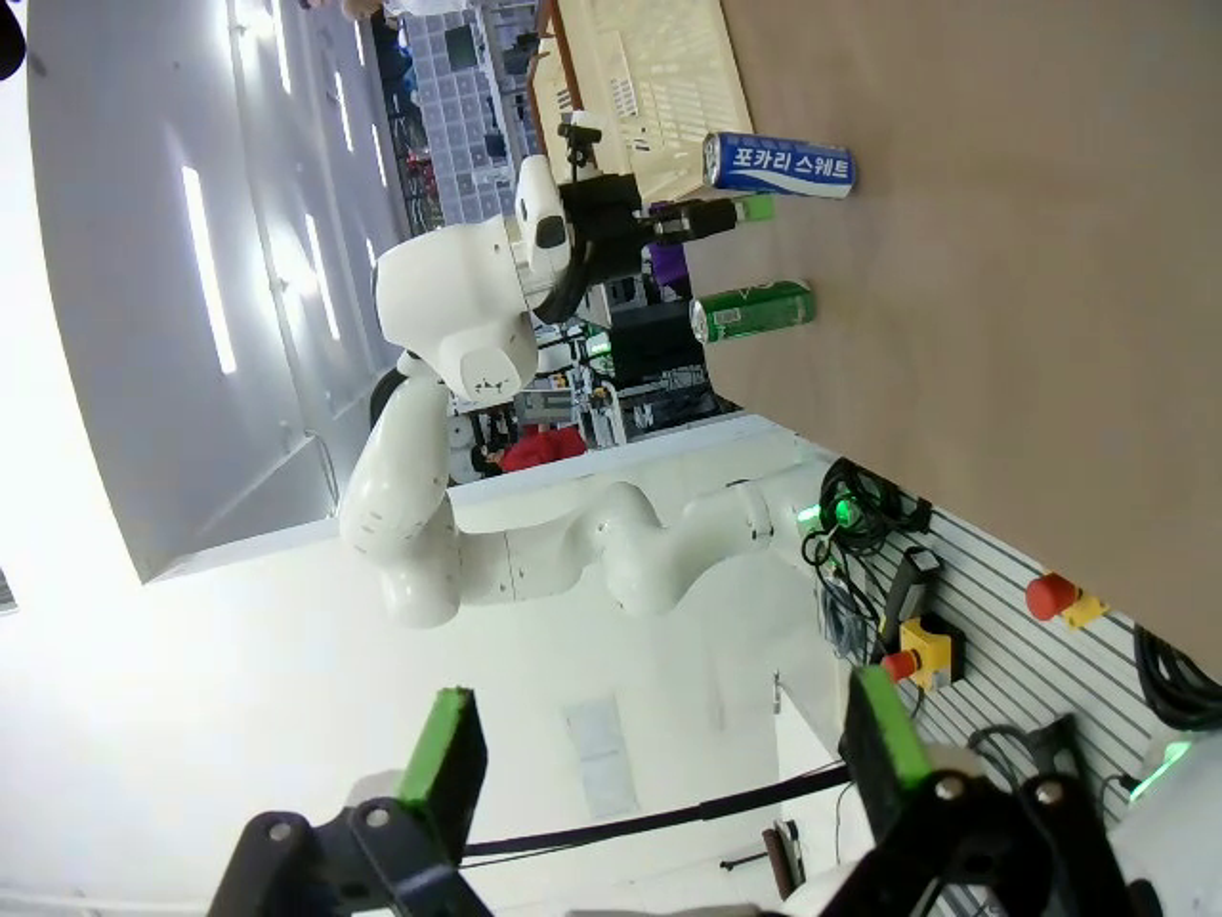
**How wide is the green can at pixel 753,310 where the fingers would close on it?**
My estimate is 50 mm.

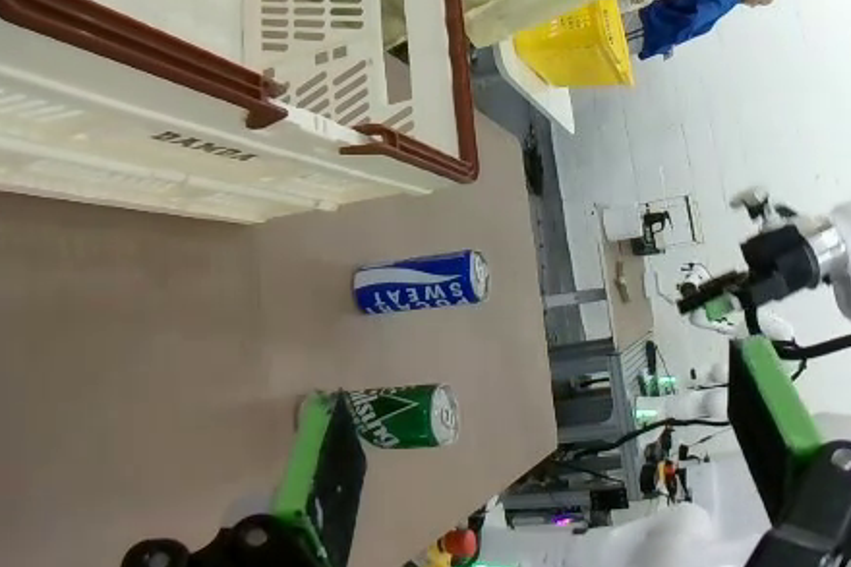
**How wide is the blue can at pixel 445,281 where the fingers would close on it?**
My estimate is 50 mm.

